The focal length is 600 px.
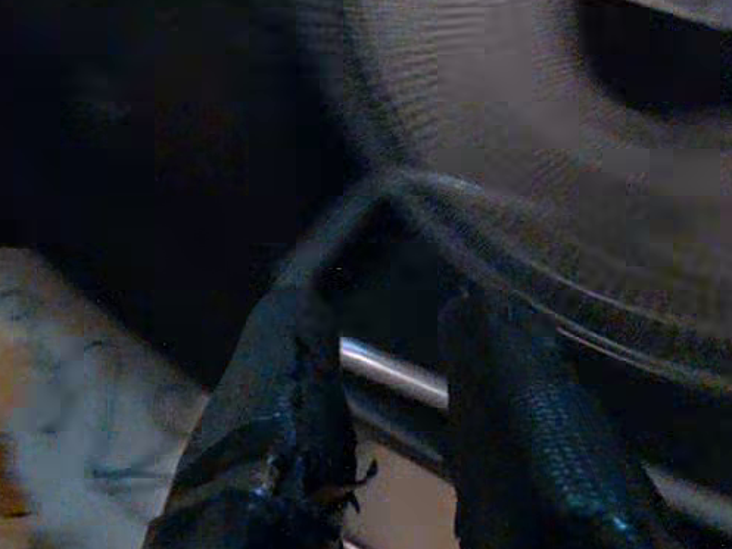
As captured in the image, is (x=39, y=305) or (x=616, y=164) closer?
(x=616, y=164)

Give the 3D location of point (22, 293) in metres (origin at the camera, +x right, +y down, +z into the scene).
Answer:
(-0.492, 0.028, 0.838)

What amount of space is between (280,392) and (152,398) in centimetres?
83.9

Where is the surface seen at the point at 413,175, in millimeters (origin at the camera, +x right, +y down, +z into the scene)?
(30, -63, 385)

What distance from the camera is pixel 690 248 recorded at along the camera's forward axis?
291 mm

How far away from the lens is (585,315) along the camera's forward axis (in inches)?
13.51

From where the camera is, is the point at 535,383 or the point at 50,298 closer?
the point at 535,383

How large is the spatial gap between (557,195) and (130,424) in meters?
0.69

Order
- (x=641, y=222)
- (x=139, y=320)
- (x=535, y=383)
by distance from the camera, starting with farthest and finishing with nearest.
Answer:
1. (x=139, y=320)
2. (x=641, y=222)
3. (x=535, y=383)

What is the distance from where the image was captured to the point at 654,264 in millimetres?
306

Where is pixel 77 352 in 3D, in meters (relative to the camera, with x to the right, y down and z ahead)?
(-0.407, 0.110, 0.828)

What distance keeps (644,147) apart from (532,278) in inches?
3.86

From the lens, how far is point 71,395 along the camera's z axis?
0.81 m

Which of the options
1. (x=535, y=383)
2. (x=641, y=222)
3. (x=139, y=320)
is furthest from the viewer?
(x=139, y=320)

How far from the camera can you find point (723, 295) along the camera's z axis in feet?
0.94

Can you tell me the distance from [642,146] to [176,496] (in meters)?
0.30

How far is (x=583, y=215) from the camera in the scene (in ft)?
1.07

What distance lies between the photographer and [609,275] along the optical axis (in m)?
0.33

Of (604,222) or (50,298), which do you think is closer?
(604,222)

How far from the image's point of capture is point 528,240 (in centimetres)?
35.5

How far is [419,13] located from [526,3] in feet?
0.19

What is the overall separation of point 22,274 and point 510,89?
0.78 metres

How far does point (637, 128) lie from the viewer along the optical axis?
0.30 meters
